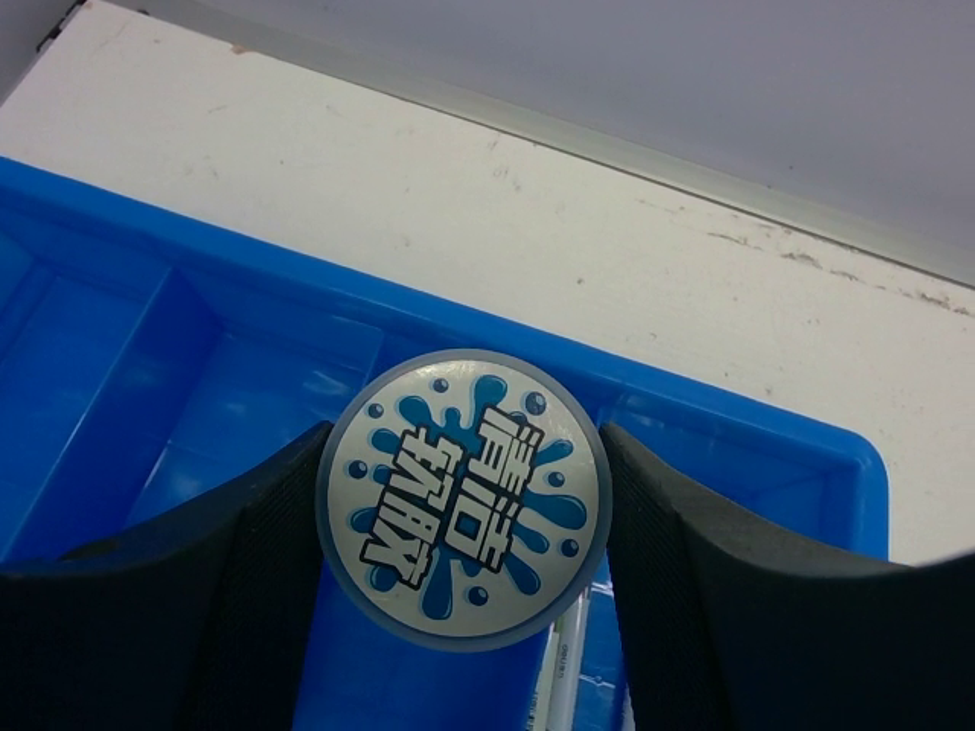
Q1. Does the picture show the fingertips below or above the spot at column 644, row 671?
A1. above

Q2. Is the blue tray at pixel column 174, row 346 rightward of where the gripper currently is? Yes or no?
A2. no

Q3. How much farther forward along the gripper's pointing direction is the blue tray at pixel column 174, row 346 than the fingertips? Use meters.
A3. 0.081

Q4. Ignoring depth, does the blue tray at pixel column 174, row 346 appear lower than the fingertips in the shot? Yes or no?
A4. no

